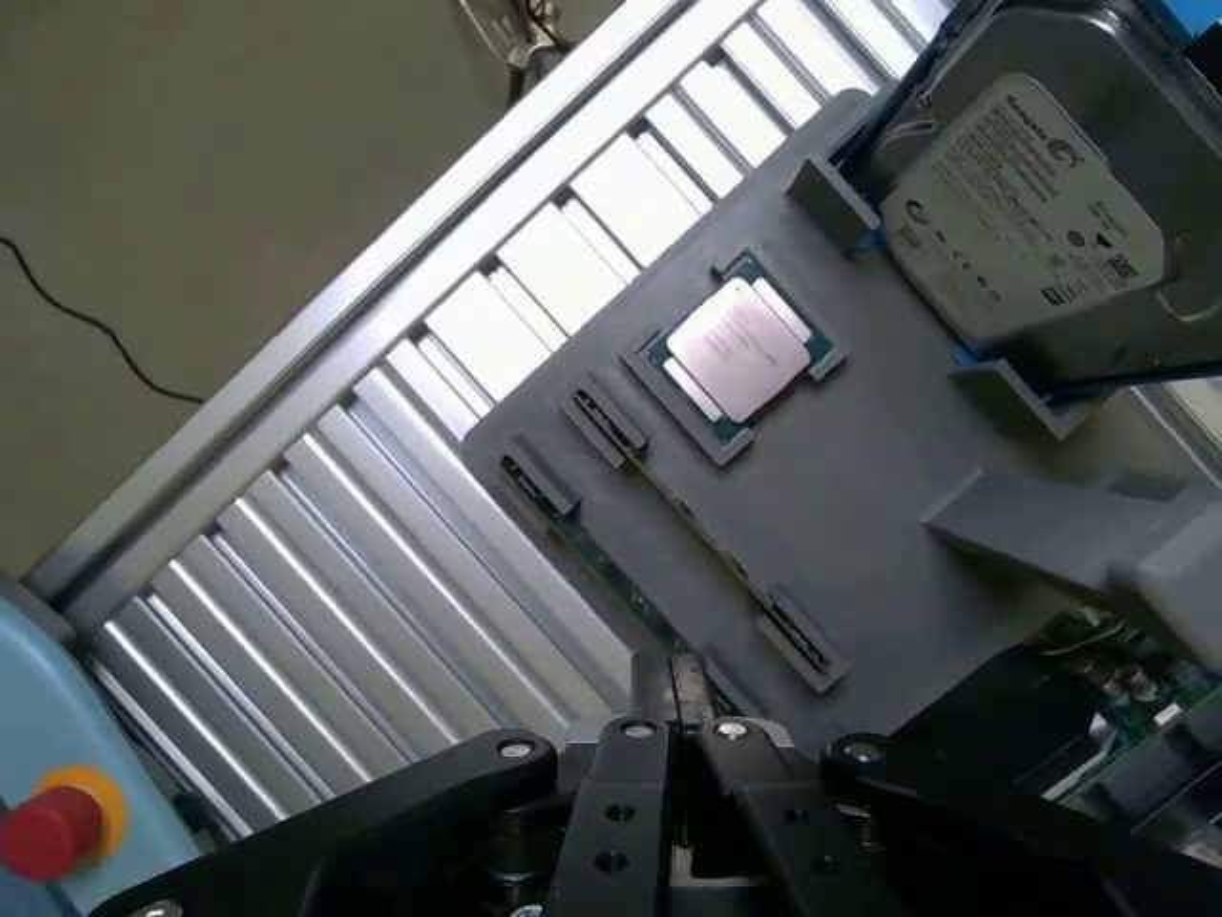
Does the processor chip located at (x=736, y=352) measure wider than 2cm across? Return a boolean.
True

